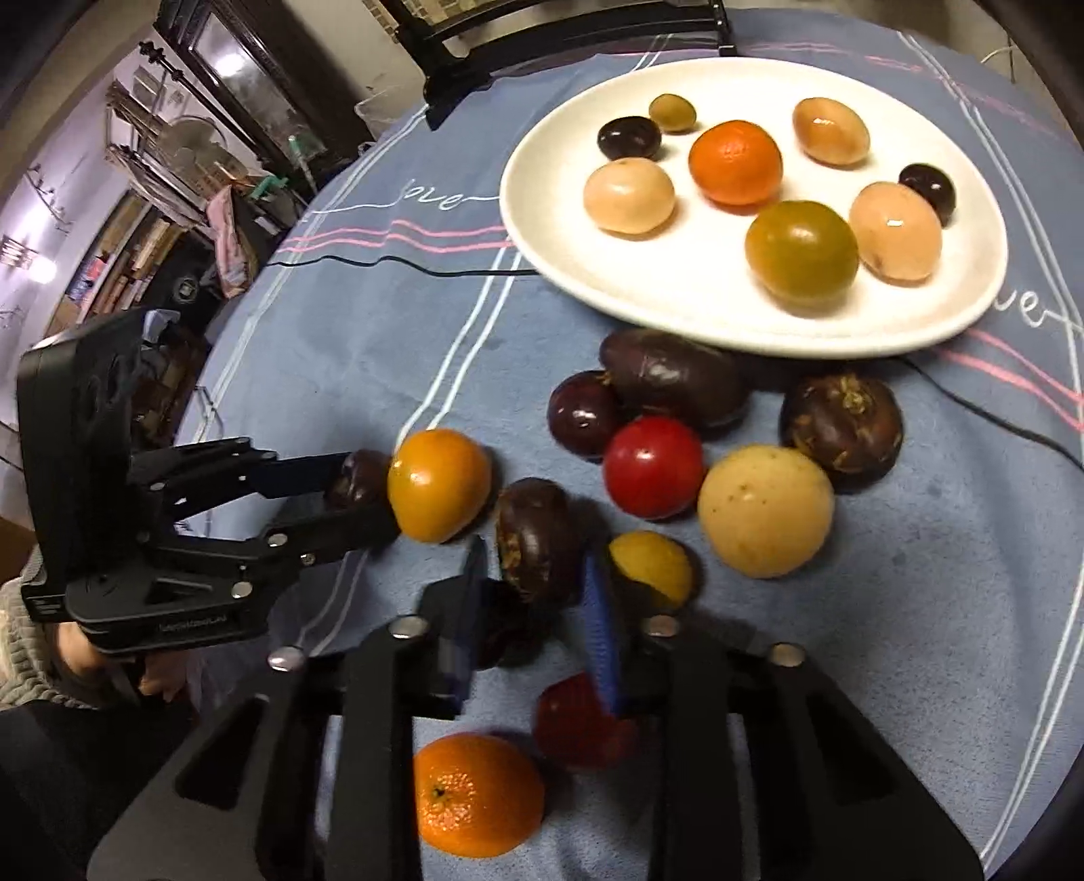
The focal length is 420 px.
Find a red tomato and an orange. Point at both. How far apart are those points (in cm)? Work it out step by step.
Red tomato: at (652, 463), depth ≈ 11.3 cm
Orange: at (736, 163), depth ≈ 12.9 cm
Offset across the image ≈ 13.1 cm
Depth offset = 12.9 - 11.3 = 1.6 cm
Distance = √(offset across the image² + depth offset²) = √(13.1² + 1.6²) = 13.2 cm
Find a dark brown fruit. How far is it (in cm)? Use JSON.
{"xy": [660, 374], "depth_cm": 11.0}
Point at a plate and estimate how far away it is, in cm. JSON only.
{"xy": [686, 280], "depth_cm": 15.1}
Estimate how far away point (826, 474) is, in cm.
9.9
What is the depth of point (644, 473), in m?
0.114
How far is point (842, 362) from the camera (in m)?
0.106
